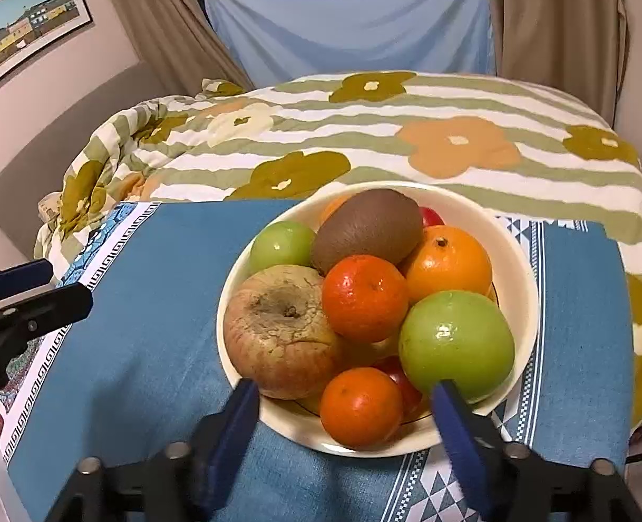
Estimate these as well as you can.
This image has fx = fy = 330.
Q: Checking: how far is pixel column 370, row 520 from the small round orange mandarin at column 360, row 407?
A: 7.4cm
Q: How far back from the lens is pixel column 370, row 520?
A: 12.7cm
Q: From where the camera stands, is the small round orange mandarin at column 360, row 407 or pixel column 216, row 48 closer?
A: the small round orange mandarin at column 360, row 407
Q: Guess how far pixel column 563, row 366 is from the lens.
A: 14.6cm
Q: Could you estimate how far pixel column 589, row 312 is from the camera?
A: 15.9cm
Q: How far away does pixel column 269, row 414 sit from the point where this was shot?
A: 14.8cm
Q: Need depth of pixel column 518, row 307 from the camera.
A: 16.0cm
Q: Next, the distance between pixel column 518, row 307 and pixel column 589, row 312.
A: 6.5cm
